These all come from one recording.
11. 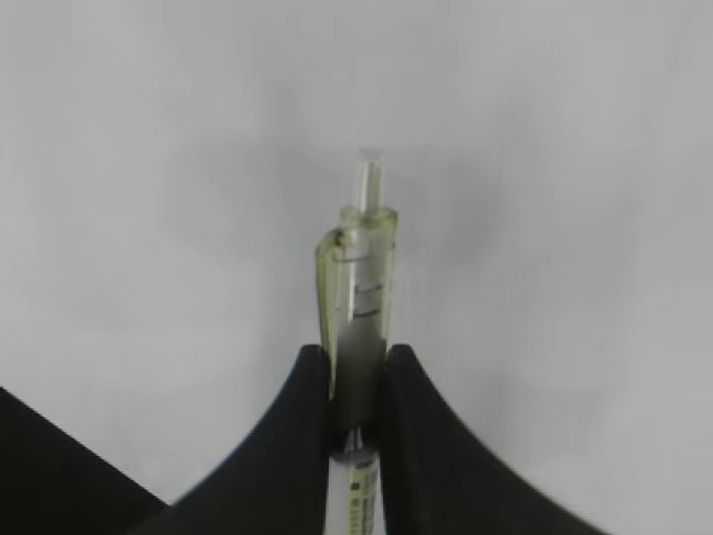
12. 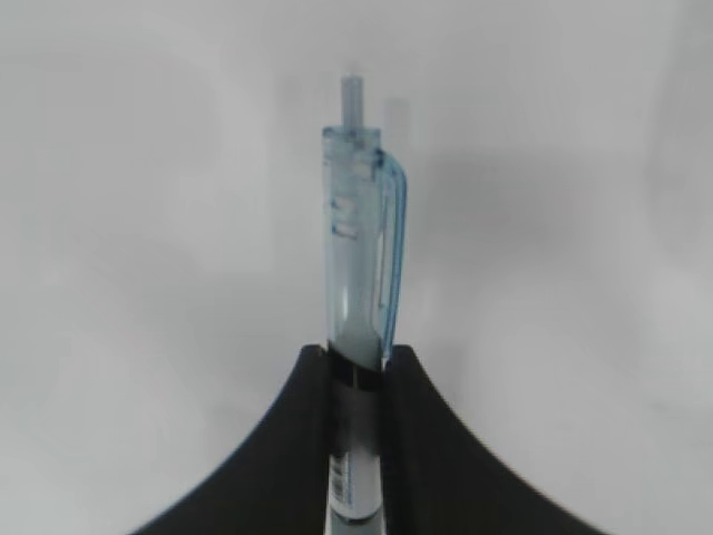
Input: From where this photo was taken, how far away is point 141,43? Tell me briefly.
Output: Its depth is about 0.126 m.
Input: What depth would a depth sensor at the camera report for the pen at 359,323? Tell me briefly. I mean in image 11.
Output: It's about 0.102 m away.
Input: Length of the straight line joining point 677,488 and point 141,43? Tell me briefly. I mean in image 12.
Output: 0.185 m or so.
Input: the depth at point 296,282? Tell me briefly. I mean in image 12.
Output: I'd say 0.142 m.
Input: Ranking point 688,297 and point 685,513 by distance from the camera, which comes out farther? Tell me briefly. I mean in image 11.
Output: Point 685,513 sits farther back.
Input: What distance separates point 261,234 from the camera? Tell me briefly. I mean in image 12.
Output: The depth is 0.138 m.
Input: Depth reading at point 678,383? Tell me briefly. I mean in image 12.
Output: It's 0.147 m away.
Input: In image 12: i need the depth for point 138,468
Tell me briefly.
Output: I'd estimate 0.161 m.
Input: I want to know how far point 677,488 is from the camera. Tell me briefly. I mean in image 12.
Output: 0.157 m.
